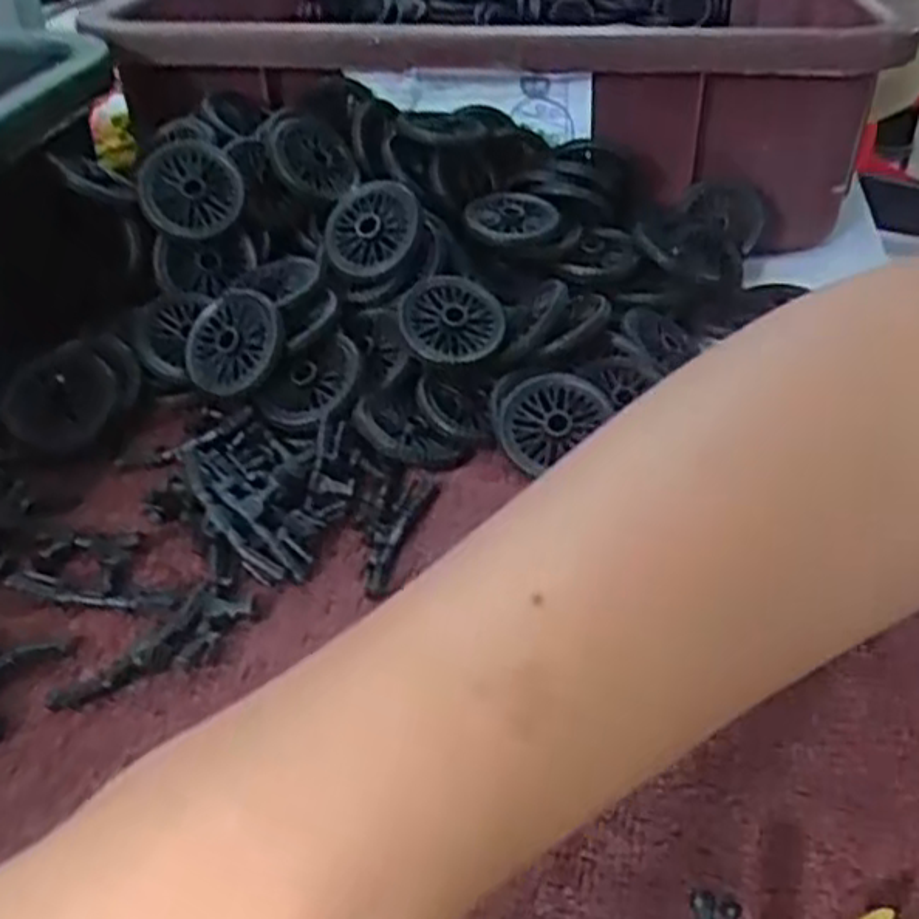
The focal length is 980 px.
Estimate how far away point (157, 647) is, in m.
0.252
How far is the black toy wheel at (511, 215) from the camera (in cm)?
39.0
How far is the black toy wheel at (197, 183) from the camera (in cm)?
36.3
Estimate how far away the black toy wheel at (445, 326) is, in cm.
34.4
